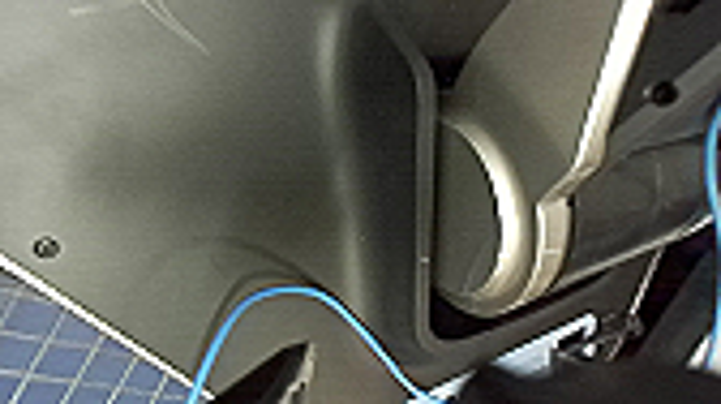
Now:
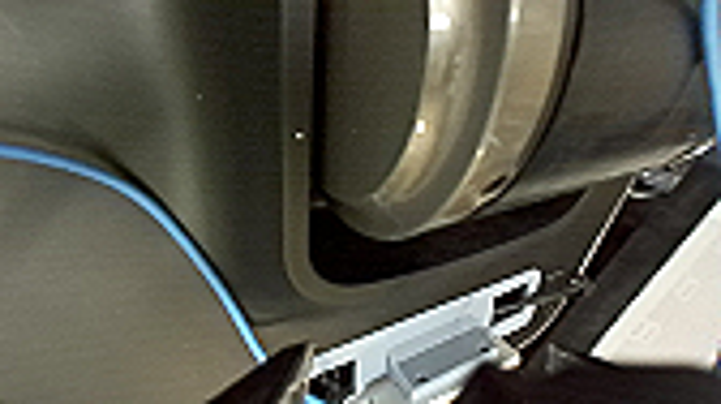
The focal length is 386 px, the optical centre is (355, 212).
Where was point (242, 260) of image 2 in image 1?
[386, 329]
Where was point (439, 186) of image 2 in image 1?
[515, 290]
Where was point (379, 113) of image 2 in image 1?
[477, 252]
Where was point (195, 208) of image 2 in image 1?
[359, 300]
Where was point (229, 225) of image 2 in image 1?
[379, 308]
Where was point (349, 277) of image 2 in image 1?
[453, 334]
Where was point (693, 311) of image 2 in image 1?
out of view
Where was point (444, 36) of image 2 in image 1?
[511, 226]
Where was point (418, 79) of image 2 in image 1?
[499, 242]
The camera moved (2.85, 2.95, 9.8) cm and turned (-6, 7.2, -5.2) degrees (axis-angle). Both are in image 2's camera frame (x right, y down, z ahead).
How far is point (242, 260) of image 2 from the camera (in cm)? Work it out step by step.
In image 1: (386, 329)
Lens distortion: small
Corrected for the turn = (386, 329) rotated by (6, -7.2, 5.2) degrees = (329, 286)
Shift in x = 329 - 242 = 87 px
Pixels from centre = 329 - 355 = -26 px
Depth = (focal length * move right - pixels from centre * move ahead) / shift = (386 * 2.85 - (-26) * 9.8) / 87 = (1100.1 - (-254.8)) / 87 = 1354.9 / 87 = 15.6 cm
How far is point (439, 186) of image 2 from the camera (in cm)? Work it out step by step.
In image 1: (515, 290)
Lens distortion: small
Corrected for the turn = (515, 290) rotated by (6, -7.2, 5.2) degrees = (453, 258)
Shift in y = 258 - 186 = 72 px
Pixels from centre = 258 - 212 = 46 px
Depth = (focal length * move down - pixels from centre * move ahead) / shift = (386 * 2.95 - 46 * 9.8) / 72 = (1138.7 - 450.8) / 72 = 687.9 / 72 = 9.6 cm
